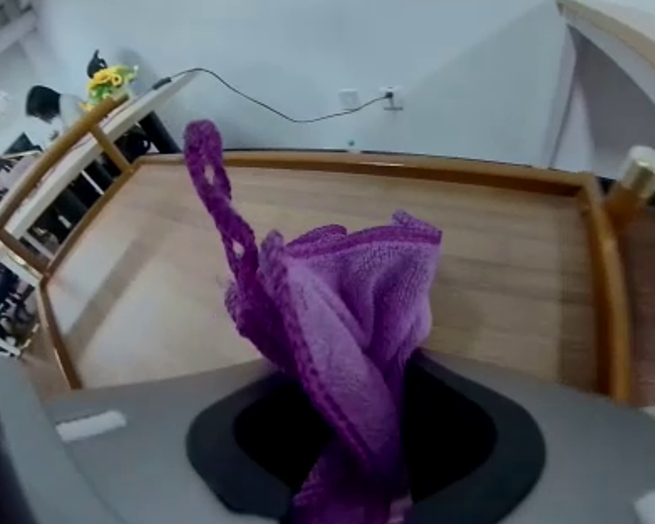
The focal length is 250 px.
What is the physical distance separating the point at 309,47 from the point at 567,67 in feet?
2.971

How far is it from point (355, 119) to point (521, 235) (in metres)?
1.044

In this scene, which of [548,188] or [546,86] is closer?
[548,188]

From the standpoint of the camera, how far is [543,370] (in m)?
0.087

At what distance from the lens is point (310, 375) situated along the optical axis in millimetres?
77

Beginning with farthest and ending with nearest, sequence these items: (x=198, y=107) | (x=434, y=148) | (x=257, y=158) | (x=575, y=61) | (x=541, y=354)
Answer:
(x=198, y=107)
(x=434, y=148)
(x=575, y=61)
(x=257, y=158)
(x=541, y=354)

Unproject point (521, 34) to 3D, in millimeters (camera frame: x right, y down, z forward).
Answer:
(519, -631, 389)

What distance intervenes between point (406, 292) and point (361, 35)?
965 mm

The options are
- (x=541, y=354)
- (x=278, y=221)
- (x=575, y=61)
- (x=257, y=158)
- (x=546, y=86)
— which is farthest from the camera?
(x=546, y=86)

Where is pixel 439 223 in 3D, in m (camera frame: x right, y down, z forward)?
(0.070, -0.023, 0.144)

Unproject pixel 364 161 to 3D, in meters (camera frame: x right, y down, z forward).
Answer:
(0.027, -0.079, 0.185)

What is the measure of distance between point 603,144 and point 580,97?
210 mm

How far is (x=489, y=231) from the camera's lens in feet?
0.423

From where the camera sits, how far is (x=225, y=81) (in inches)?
44.30

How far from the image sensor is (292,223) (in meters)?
0.191

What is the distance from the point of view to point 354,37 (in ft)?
2.196

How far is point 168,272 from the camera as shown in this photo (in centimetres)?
21.4

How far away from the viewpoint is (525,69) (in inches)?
18.30

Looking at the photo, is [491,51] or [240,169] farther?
[491,51]

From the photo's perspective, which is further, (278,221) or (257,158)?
(257,158)

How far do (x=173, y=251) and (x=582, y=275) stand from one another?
310mm

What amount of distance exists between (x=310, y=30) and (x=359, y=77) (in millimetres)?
264

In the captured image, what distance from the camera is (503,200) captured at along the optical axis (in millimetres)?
134
